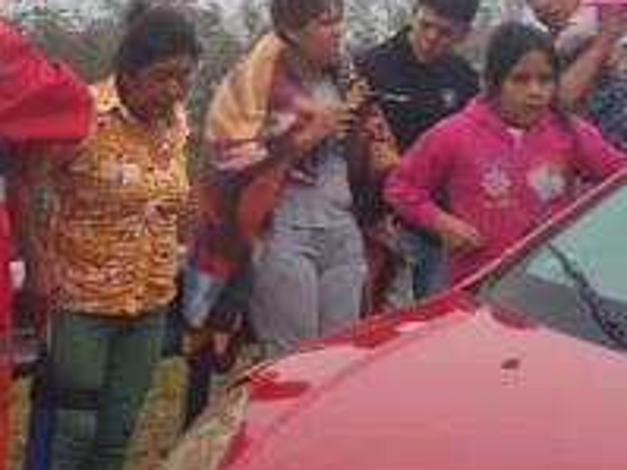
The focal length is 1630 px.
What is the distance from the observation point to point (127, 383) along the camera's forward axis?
14.1ft

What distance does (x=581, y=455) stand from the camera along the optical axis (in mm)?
2685

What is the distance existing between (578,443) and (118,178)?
173cm

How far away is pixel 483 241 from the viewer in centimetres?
464

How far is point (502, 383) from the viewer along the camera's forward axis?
2992 millimetres

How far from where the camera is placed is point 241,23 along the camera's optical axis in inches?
397

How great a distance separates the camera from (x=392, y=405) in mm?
2955

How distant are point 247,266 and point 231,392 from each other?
1336 millimetres

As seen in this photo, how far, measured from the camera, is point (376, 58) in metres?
5.35

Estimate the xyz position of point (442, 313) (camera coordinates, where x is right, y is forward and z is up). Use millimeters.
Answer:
(268, 3452, -166)

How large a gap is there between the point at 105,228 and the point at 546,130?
1.39 m

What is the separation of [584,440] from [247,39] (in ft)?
23.9

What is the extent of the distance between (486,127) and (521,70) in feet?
0.61

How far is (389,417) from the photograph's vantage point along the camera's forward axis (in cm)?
291

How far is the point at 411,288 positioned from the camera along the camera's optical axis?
5.52 m

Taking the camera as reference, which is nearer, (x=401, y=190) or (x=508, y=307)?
(x=508, y=307)

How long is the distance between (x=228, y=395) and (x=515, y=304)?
628mm

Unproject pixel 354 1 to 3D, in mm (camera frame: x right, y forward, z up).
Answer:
(289, 12074, 1703)

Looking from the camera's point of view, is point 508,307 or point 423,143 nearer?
point 508,307

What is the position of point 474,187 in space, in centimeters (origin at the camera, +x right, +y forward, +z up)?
(45, 467, 13)

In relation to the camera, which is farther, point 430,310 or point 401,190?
point 401,190
